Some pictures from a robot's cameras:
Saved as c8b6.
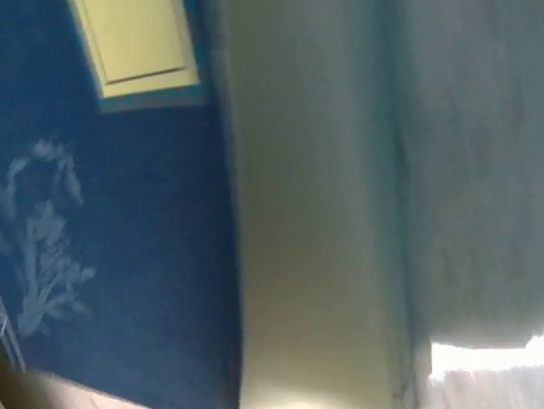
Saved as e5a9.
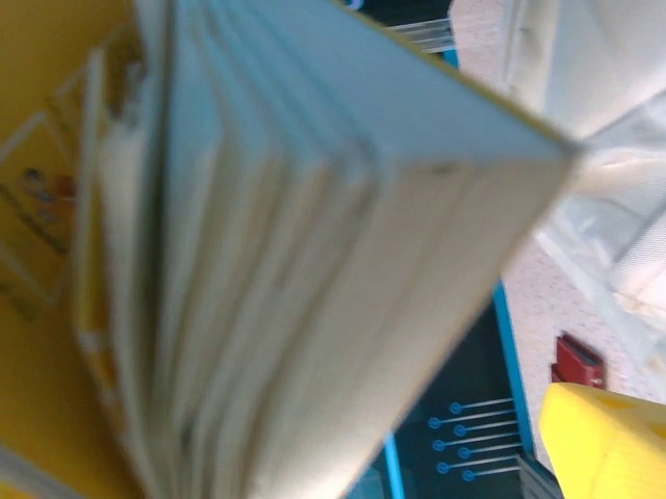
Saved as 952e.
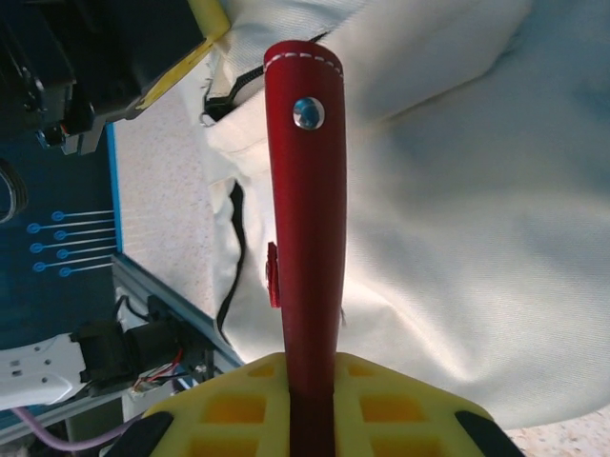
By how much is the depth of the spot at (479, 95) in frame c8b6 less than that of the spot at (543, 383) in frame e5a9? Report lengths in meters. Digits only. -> 0.446
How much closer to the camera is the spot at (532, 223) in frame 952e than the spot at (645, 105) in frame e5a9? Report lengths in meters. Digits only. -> 0.061
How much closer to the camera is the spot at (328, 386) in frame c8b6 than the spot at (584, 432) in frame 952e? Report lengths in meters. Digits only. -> 0.066
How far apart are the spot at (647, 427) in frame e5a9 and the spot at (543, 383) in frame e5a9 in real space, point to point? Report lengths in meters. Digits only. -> 0.532
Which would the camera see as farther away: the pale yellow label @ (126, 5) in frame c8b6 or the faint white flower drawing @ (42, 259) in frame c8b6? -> faint white flower drawing
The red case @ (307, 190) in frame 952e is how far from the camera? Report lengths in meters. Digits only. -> 0.076
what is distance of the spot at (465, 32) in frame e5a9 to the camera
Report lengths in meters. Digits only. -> 0.599
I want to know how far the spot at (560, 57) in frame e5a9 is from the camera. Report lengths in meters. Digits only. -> 0.270
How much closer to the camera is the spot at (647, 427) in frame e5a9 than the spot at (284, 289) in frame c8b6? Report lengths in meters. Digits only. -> 0.042
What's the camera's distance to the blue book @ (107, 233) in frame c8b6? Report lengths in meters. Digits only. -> 0.129
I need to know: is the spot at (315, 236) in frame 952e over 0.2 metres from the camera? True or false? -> false
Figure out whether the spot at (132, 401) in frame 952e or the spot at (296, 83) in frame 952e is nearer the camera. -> spot at (296, 83) in frame 952e
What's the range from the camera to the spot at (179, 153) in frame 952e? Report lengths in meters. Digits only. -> 0.467
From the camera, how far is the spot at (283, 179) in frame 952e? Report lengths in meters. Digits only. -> 0.077
